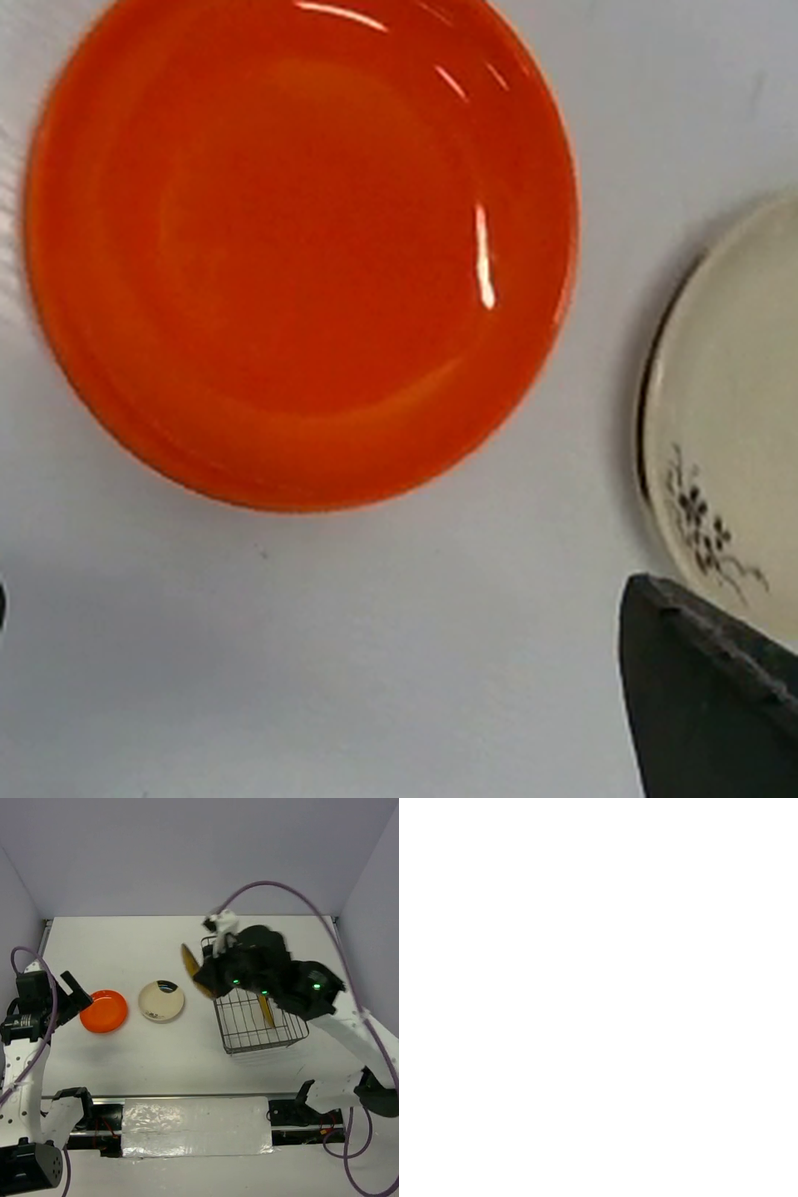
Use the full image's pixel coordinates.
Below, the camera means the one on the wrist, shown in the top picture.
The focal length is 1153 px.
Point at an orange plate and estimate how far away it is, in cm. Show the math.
Position in the image: (296, 217)
Opposite edges: (21, 217), (576, 217)
Size in the image = 576 − 21 = 555 px
True size ≈ 15.4 cm
Distance = focal length × true size / size in the image = 1153 × 15.4 / 555 = 32.0 cm
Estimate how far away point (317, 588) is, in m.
0.338
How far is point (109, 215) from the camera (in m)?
0.292
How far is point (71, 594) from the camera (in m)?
0.313
